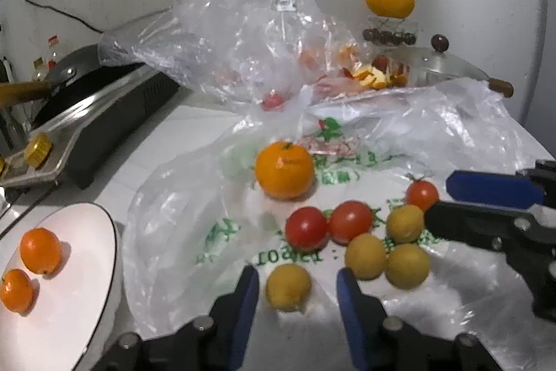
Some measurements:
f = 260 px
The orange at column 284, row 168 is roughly 4.2 cm across.
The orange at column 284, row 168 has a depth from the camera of 17.6 cm.
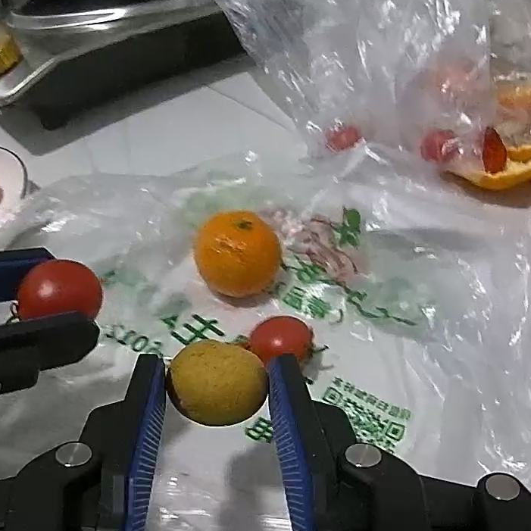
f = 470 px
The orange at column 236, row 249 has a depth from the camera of 22.6 cm.
